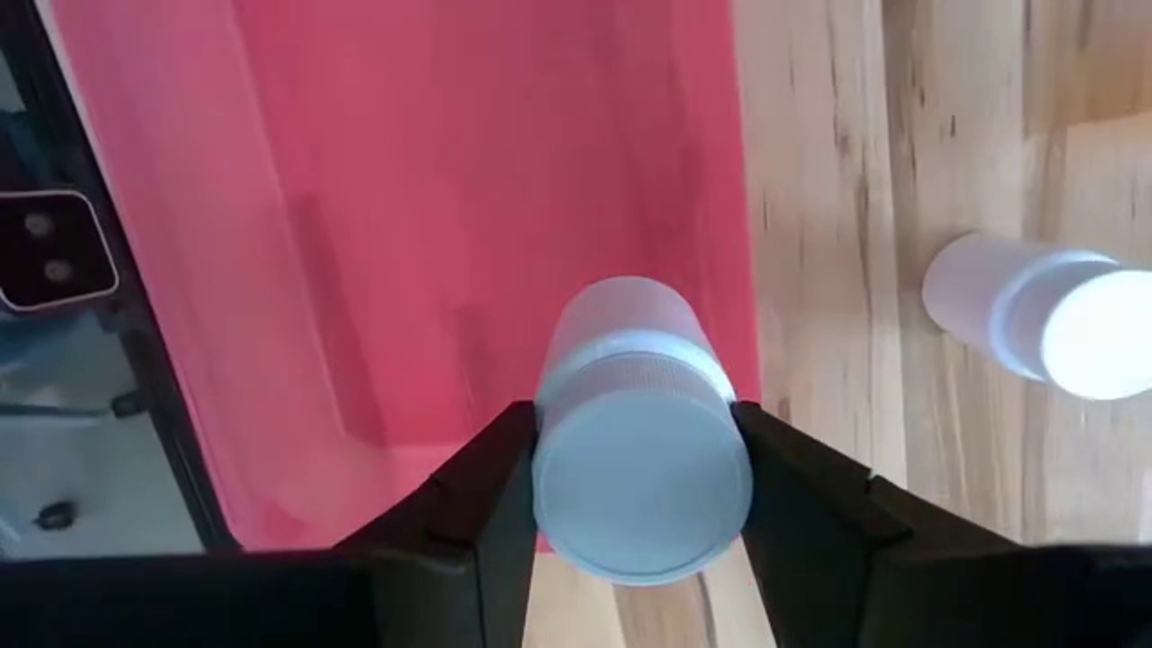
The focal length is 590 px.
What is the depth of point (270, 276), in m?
0.232
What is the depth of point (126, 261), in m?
0.253
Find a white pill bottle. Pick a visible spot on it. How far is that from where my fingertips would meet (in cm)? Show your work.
Where the fingertips would meet: at (643, 423), depth ~ 10.9 cm
White pill bottle: at (634, 389), depth ~ 8.6 cm
Ahead = object depth - fingertip depth = 8.6 - 10.9 = -2.3 cm
Right of the fingertips ~ -0.4 cm
Down from the fingertips ~ -0.9 cm
Distance = sqrt(ahead**2 + right**2 + down**2) = sqrt((-2.3)**2 + (-0.4)**2 + (-0.9)**2) = 2.5 cm
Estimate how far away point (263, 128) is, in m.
0.233
